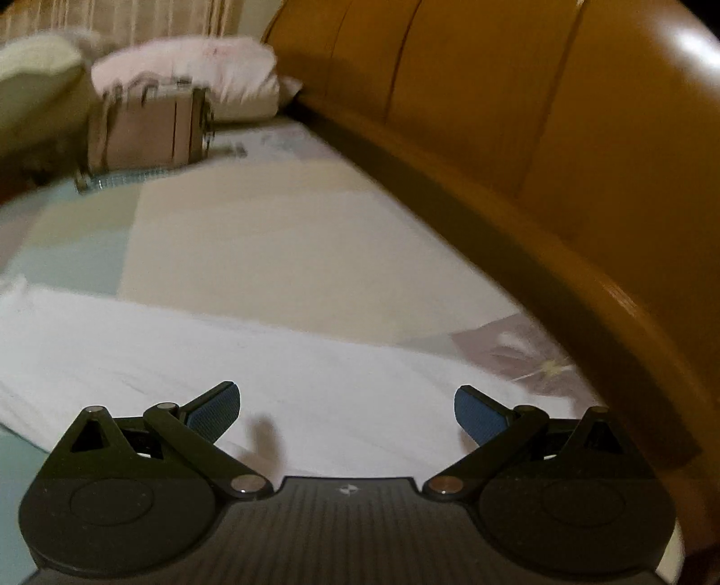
Is the surface at column 510, row 184 nearer to the point the photo was taken from than the surface at column 598, row 352?
Answer: No.
The surface at column 191, row 175 from the surface at column 497, row 101, distance in mm?
Answer: About 383mm.
For my depth test, please say which of the surface at column 428, row 334 and the surface at column 191, row 175 is the farther object.
Answer: The surface at column 191, row 175.
At what distance from the camera does the surface at column 501, row 322 appear in mm?
Answer: About 248mm.
Estimate depth: the surface at column 255, row 410. Use mm.
Answer: About 162mm.
The surface at column 497, row 101 — depth in mm?
Answer: About 252mm.
